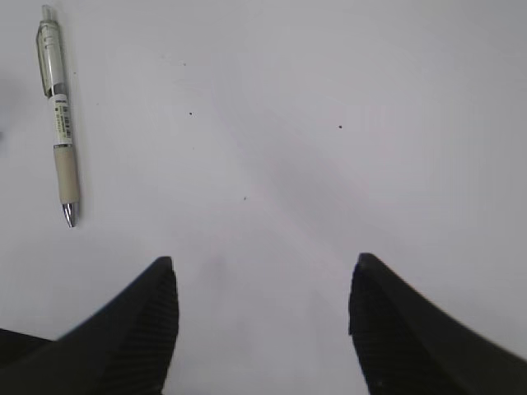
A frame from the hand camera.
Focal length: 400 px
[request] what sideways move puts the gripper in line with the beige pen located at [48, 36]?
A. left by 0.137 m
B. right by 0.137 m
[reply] A
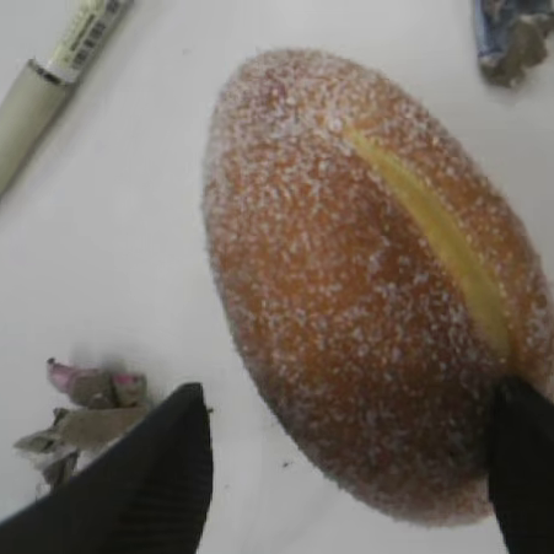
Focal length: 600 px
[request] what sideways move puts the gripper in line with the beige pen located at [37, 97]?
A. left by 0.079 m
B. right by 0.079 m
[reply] A
